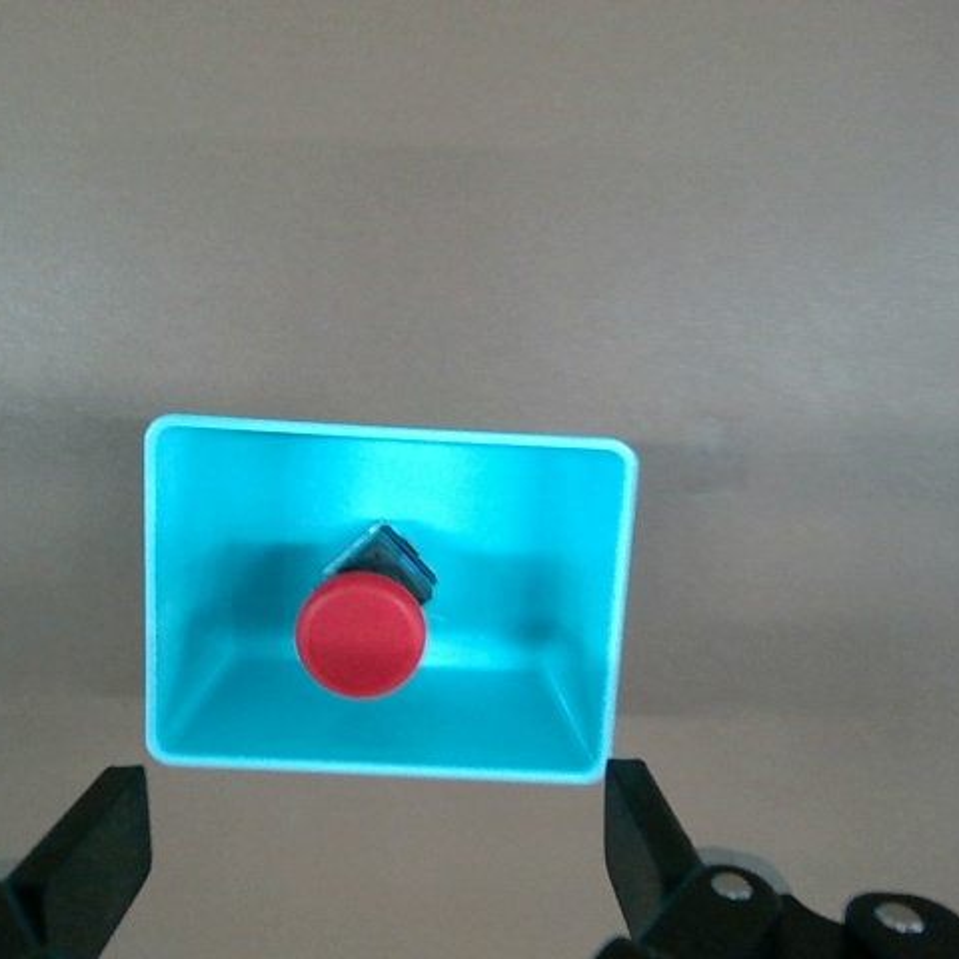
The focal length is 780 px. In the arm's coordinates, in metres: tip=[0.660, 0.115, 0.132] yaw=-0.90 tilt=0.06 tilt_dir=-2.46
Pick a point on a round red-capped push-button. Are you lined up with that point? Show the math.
Round red-capped push-button: at (364, 628)
Where the gripper would land: (394, 667)
Gap right in the picture ≈ -0.008 m
Gap up in the picture ≈ 0.012 m
Picture right, in the arm's axes = (cos(yaw), sin(yaw)) = (cos(-0.90), sin(-0.90)) = (0.622, -0.783)
Picture up, in the arm's axes = (-sin(yaw), cos(yaw)) = (0.783, 0.622)
Move = gap right × picture right + gap up × picture up = -0.008 × (0.622, -0.783) + 0.012 × (0.783, 0.622) = (0.004, 0.014) m
Goal = tip + move = (0.660, 0.115) + (0.004, 0.014) = (0.664, 0.129) m
Length of the move = √(0.004² + 0.014²) = 0.015 m
Lined up (within 0.02 m)? 0.015 < 0.02, so yes
